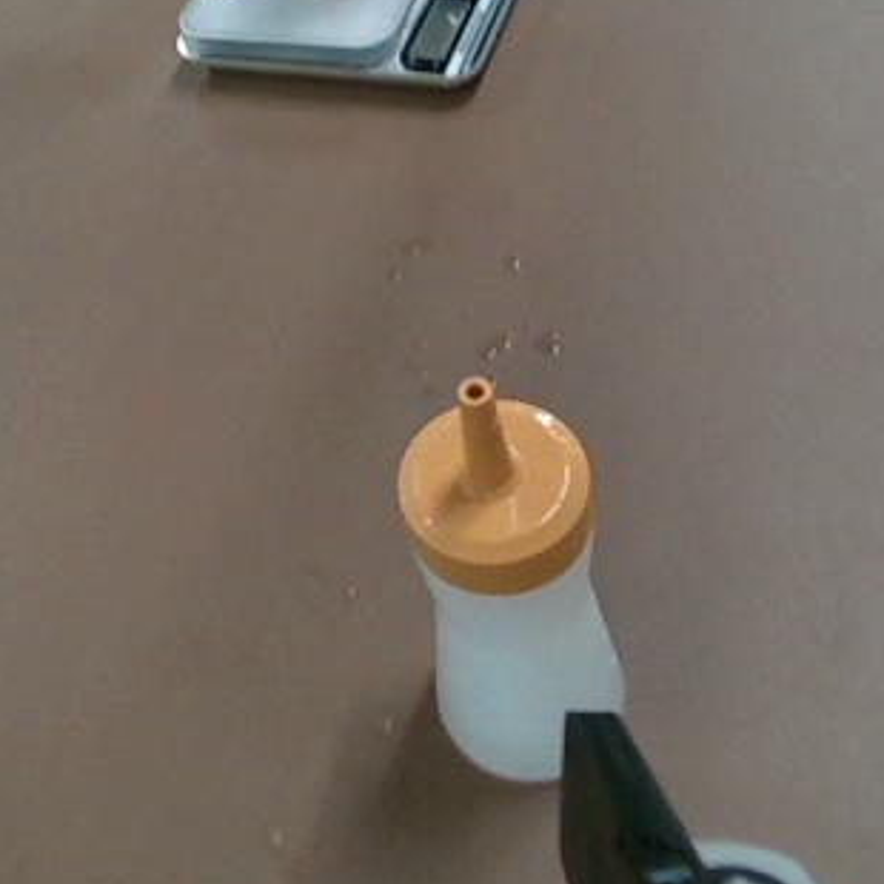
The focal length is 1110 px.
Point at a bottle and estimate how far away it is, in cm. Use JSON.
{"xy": [494, 483], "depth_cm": 29.6}
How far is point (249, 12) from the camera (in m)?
0.690
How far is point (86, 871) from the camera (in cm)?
41.7
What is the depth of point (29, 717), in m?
0.462
